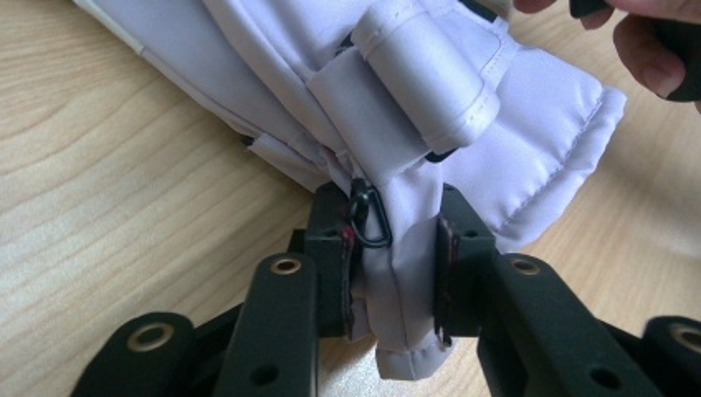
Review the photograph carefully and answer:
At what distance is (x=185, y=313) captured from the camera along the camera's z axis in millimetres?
98

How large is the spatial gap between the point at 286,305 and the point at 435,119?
0.044 meters

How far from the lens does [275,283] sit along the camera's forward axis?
0.066 meters

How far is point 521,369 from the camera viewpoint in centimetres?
6.1

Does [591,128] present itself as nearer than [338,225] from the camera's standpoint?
No

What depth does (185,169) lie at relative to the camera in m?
0.112

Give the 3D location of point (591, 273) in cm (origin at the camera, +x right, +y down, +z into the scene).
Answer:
(10.8, 3.4, 16.0)

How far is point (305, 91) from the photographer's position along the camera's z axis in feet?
0.272

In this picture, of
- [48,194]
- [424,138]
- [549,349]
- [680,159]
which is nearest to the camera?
[549,349]

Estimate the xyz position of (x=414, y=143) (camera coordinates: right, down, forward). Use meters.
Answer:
(0.014, -0.012, 0.078)

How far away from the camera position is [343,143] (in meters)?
0.085

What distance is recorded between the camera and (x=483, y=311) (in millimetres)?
76

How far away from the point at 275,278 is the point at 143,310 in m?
0.051

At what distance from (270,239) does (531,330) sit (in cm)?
8.0

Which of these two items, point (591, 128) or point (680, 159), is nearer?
point (591, 128)

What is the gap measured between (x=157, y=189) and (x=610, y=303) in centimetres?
18.7

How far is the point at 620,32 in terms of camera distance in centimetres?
15.5
